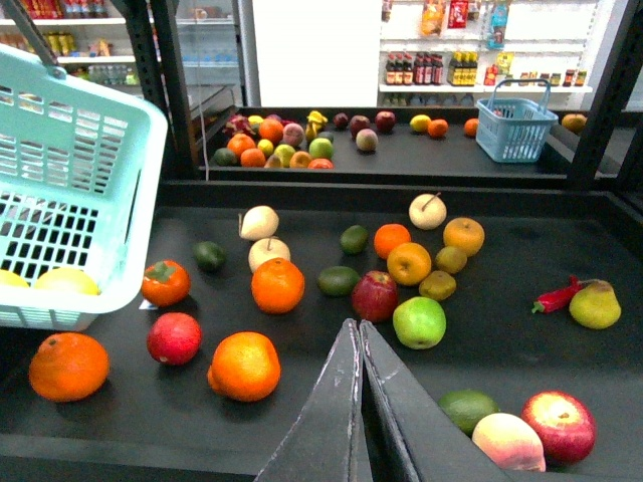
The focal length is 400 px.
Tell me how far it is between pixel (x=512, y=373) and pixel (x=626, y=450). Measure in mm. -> 156
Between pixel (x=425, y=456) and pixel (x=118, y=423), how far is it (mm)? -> 612
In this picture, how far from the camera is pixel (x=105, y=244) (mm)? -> 560
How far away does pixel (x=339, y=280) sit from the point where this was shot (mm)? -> 759
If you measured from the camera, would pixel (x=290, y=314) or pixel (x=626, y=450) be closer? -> pixel (x=626, y=450)
